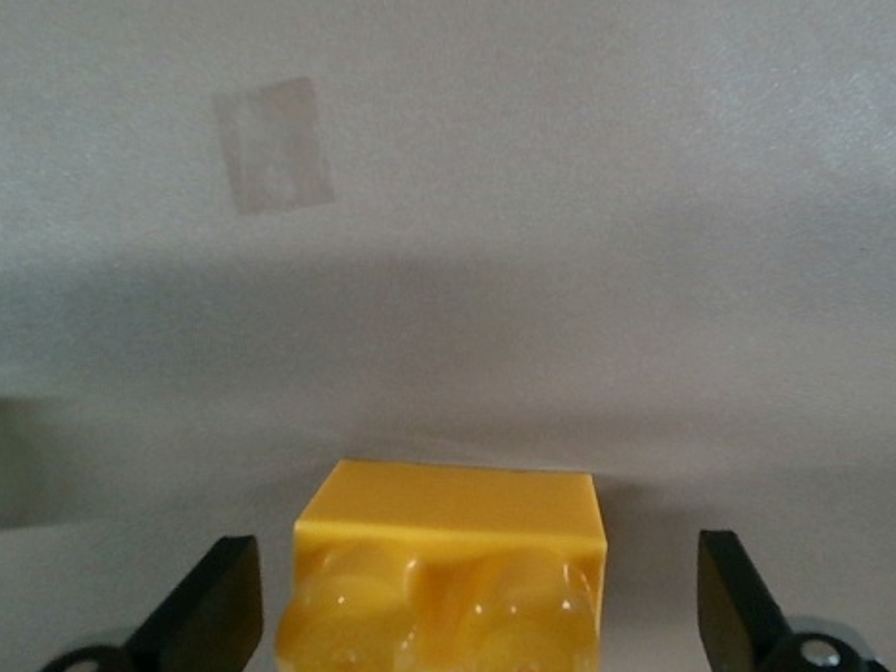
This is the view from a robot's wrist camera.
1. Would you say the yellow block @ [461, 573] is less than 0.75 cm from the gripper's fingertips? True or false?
false
